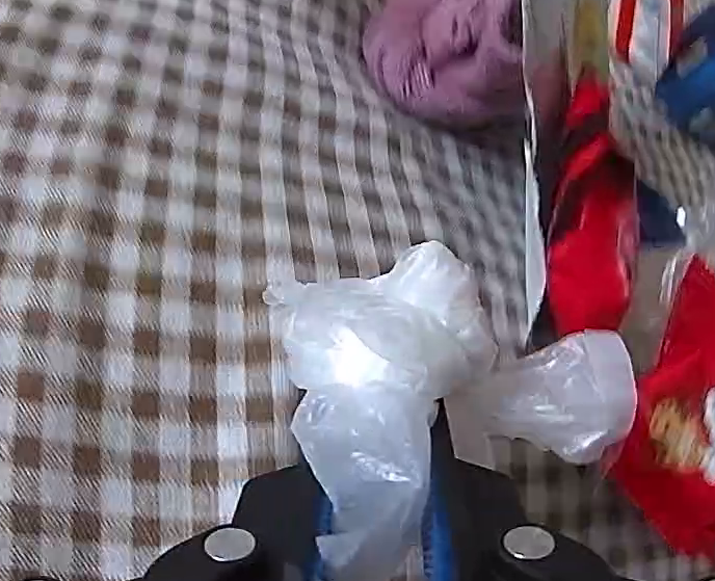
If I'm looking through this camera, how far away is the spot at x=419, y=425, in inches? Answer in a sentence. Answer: In camera coordinates, the spot at x=419, y=425 has a depth of 4 inches.
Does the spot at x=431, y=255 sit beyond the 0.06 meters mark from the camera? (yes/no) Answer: yes
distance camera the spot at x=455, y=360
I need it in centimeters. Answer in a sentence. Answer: The spot at x=455, y=360 appears at a camera distance of 11 centimeters.
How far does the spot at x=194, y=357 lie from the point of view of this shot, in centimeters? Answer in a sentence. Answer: The spot at x=194, y=357 sits 14 centimeters from the camera.
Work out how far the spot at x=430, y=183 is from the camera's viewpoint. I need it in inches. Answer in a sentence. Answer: The spot at x=430, y=183 sits 8 inches from the camera.
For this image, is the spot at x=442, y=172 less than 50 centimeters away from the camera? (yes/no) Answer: yes
